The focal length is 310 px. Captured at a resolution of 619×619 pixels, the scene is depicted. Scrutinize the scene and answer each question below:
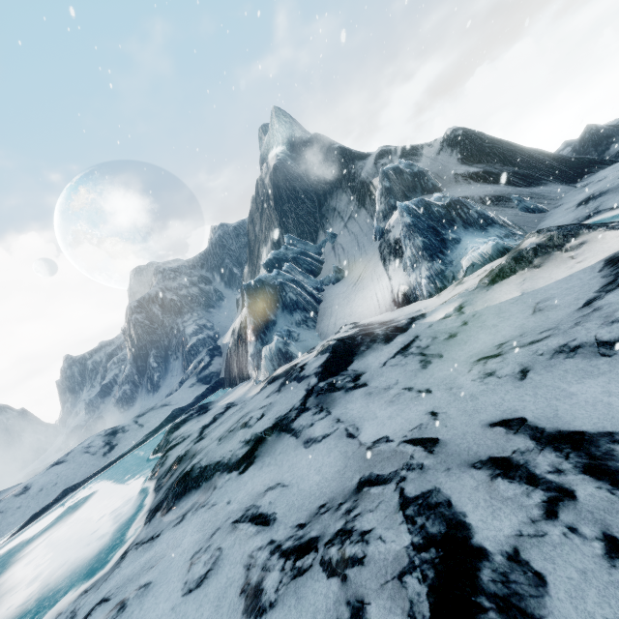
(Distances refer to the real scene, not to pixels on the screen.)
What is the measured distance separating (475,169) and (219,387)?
3315 cm

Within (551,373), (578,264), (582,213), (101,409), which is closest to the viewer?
(551,373)

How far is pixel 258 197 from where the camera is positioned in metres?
48.2

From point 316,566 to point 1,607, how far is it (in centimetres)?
1586

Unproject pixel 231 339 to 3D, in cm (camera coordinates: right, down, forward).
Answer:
(-819, 321, 3256)

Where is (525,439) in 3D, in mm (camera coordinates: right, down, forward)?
(3113, 1873, 4457)

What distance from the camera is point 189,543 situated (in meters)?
7.03

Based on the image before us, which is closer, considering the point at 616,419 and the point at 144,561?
the point at 616,419

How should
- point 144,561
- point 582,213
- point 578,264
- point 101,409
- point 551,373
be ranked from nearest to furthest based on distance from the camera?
1. point 551,373
2. point 144,561
3. point 578,264
4. point 582,213
5. point 101,409

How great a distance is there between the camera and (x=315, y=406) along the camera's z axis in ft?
32.6

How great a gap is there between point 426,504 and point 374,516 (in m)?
0.73

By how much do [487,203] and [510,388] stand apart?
21.7 metres

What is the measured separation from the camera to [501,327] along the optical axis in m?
8.83

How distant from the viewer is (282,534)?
209 inches

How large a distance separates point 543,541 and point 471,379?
13.6 ft

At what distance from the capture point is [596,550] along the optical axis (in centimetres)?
276

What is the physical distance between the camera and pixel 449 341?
32.0 ft

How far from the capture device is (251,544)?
553 centimetres

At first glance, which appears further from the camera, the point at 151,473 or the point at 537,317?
the point at 151,473

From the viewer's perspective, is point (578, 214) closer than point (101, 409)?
Yes

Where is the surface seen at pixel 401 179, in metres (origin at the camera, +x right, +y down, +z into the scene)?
(8.30, -11.69, 27.81)

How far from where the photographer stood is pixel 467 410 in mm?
5961

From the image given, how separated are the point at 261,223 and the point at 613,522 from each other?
45.2 metres
